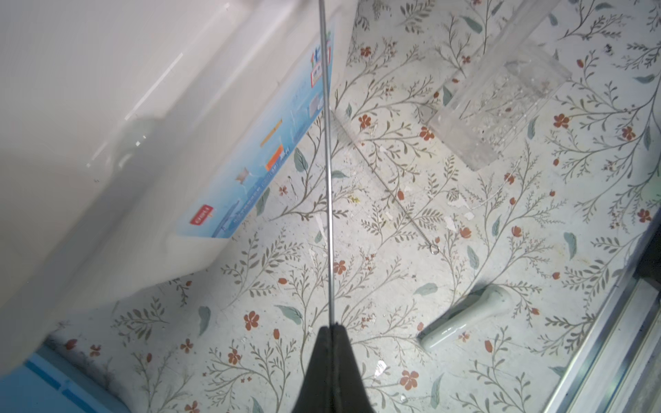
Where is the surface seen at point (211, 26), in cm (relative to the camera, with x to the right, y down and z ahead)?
(-15.3, -21.5, 29.6)

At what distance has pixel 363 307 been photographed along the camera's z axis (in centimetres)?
24.5

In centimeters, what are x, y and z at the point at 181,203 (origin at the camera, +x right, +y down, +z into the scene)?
(-8.2, -0.2, 12.7)

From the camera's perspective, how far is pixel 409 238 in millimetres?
258

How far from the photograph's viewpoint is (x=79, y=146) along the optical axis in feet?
0.819

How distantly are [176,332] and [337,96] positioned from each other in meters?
0.305

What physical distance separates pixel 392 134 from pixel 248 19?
0.690ft

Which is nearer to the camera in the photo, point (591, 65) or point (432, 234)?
point (432, 234)

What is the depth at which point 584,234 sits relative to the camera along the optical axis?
0.258 metres

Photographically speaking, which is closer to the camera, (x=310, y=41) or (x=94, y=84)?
(x=310, y=41)

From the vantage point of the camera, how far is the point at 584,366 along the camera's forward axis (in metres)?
0.236

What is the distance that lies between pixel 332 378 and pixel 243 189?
16.2 cm

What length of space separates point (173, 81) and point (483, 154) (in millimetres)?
369

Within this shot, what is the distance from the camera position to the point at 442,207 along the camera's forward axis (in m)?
0.264

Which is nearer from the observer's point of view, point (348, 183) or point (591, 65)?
point (348, 183)

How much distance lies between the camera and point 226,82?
0.318ft

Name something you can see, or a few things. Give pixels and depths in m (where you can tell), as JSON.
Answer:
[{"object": "white pestle", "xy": [465, 322], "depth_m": 0.229}, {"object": "thin long rod", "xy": [330, 220]}, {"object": "thin wire brush", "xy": [393, 193]}]

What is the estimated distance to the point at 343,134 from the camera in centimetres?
27.8
